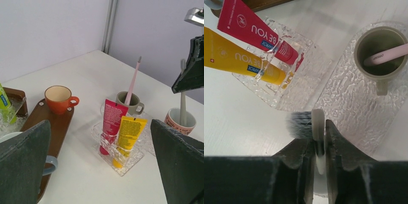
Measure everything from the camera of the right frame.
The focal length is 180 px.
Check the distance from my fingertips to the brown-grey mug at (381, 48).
~0.159 m.
